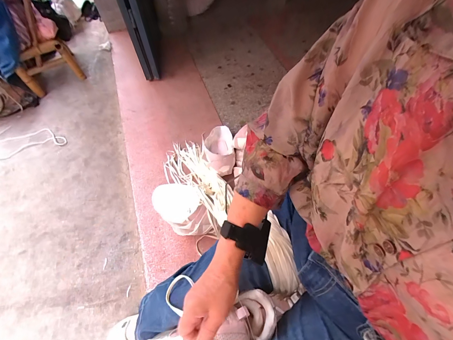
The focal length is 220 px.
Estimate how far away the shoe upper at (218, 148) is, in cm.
104.8
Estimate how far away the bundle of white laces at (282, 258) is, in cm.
41.8
